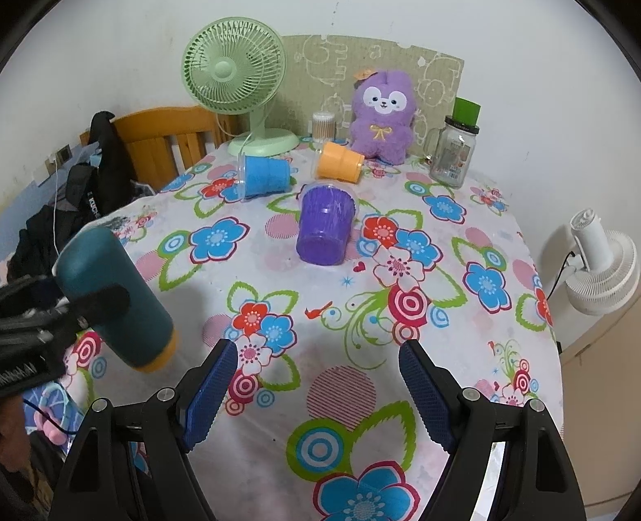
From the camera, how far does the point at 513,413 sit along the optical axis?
0.184 feet

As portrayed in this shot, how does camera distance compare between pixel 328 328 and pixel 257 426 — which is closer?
pixel 257 426

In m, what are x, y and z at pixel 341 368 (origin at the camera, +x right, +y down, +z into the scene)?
(0.019, 0.096, 0.209)

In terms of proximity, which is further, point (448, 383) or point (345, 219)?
point (345, 219)

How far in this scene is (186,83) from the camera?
369 mm

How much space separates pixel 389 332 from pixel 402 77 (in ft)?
1.731

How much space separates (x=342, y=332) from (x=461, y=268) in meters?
0.188

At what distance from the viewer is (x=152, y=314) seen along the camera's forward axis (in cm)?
14.2

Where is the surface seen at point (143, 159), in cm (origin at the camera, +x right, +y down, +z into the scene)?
(-69.1, -41.3, 75.4)

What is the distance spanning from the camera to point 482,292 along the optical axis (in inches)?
10.71

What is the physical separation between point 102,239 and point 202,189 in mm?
353

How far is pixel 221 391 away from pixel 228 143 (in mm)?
659

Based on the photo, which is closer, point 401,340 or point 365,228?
point 401,340

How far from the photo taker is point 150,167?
2.553 ft

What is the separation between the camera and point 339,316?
0.813 feet

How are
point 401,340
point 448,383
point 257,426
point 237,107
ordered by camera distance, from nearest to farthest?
point 448,383, point 257,426, point 401,340, point 237,107

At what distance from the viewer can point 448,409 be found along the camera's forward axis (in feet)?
0.209

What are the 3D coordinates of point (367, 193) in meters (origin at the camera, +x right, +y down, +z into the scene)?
(0.079, -0.115, 0.414)

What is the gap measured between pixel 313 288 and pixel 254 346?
0.089 m

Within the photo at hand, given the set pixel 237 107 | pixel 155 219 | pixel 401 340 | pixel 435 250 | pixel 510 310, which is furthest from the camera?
pixel 237 107

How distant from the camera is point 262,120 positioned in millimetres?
515

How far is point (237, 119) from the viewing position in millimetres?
619

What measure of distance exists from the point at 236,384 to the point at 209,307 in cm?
9.3
